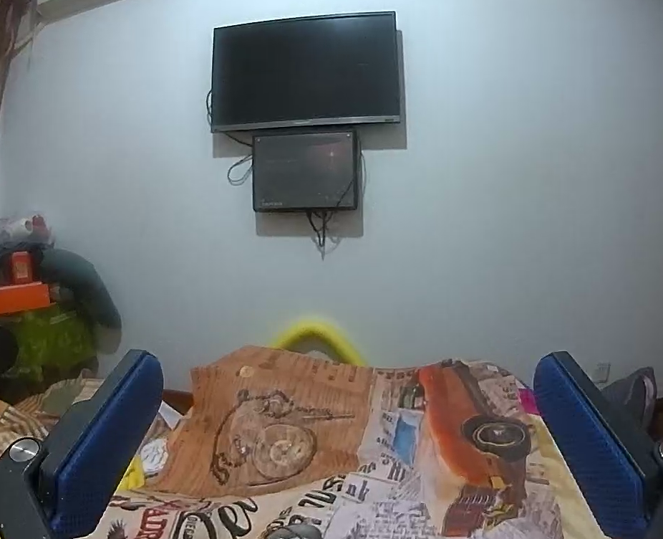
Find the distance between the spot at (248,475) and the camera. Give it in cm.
75.4 cm.
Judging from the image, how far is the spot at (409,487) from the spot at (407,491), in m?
0.012 m.
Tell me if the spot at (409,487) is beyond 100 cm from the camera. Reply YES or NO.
NO.
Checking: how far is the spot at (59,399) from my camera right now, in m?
1.148 m.
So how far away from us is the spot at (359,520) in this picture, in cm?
52.0 cm.
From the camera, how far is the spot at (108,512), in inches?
19.3 in.
